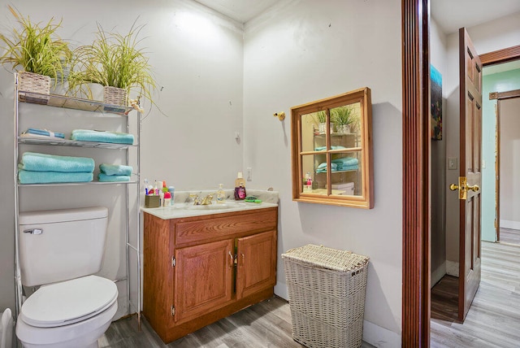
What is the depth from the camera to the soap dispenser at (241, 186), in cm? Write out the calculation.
Edge pixels: (240, 171), (240, 200)
True size parallel to the image plane ≈ 27.1 cm
Size in pixels = 200 - 171 = 29 px
Focal length ≈ 260 px
Depth = focal length × true size / size in pixels = 260 × 27.1 / 29 = 243.0 cm
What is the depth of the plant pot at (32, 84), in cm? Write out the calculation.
Edge pixels: (17, 80), (50, 85)
True size parallel to the image plane ≈ 17.6 cm
Size in pixels = √((50 - 17)² + (85 - 80)²) = 33 px
Depth = focal length × true size / size in pixels = 260 × 17.6 / 33 = 138.7 cm
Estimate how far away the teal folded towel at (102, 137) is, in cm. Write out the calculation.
Edge pixels: (71, 134), (134, 139)
True size parallel to the image plane ≈ 37.8 cm
Size in pixels = √((134 - 71)² + (139 - 134)²) = 63 px
Depth = focal length × true size / size in pixels = 260 × 37.8 / 63 = 156.0 cm
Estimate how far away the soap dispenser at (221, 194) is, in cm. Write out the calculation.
Edge pixels: (221, 183), (220, 203)
True size parallel to the image plane ≈ 17.4 cm
Size in pixels = √((221 - 220)² + (203 - 183)²) = 20 px
Depth = focal length × true size / size in pixels = 260 × 17.4 / 20 = 226.2 cm
